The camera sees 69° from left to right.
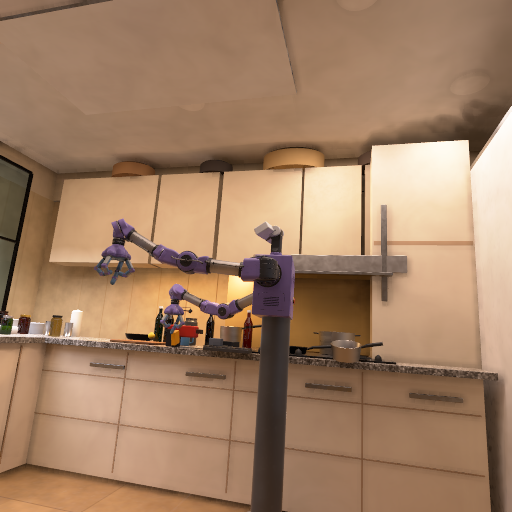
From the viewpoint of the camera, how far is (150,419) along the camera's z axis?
2503 mm

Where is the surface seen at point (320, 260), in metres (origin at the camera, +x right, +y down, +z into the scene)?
(0.470, 0.033, 2.722)

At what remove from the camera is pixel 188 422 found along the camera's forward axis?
2.437m

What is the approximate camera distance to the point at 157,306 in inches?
143.28

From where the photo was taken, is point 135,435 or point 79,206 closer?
point 135,435

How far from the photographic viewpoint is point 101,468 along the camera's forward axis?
2.512m

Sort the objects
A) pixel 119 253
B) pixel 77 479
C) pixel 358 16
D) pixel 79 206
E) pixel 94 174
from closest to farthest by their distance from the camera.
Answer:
pixel 119 253
pixel 358 16
pixel 77 479
pixel 79 206
pixel 94 174

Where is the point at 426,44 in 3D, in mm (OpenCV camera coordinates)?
(963, -1195, 2109)

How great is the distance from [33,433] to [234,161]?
2799mm

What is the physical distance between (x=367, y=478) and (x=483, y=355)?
103.4 centimetres

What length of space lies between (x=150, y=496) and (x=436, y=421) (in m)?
1.770

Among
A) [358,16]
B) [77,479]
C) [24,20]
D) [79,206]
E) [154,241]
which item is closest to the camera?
[358,16]

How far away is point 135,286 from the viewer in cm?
374.6

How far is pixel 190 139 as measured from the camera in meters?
3.323

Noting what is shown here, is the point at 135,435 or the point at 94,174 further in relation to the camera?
the point at 94,174

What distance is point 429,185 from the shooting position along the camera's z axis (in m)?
2.670

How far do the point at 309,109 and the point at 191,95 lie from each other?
867 millimetres

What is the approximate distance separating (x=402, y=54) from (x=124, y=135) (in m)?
2.332

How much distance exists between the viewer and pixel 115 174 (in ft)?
12.117

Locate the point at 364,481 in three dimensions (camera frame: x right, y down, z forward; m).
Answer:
(0.617, 1.281, 2.121)

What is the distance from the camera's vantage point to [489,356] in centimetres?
222.2

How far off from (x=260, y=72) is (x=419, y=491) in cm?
263.4
